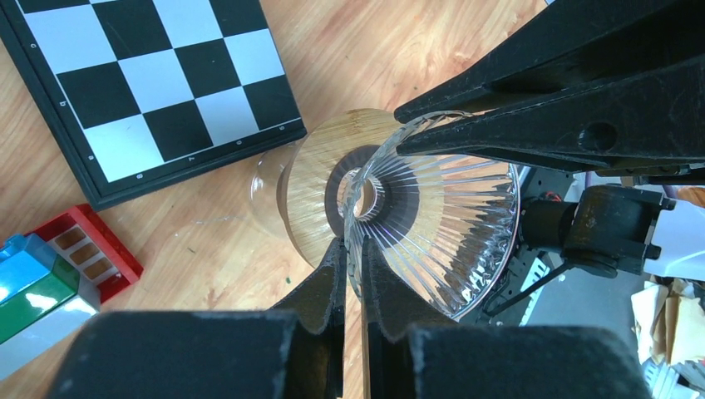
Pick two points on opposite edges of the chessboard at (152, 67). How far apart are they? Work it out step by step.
True size ≈ 15.7 cm
Endpoints: (40, 108), (268, 27)
Size in the image = √((268 - 40)² + (108 - 27)²) = 242 px
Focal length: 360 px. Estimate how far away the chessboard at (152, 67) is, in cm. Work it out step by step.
Depth = focal length × true size / size in the image = 360 × 15.7 / 242 = 23.4 cm
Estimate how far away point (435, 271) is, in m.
0.186
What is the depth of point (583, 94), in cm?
8.9
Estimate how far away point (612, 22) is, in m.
0.080
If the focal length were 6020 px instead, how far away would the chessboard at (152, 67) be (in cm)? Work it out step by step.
Depth = focal length × true size / size in the image = 6020 × 15.7 / 242 = 390.6 cm
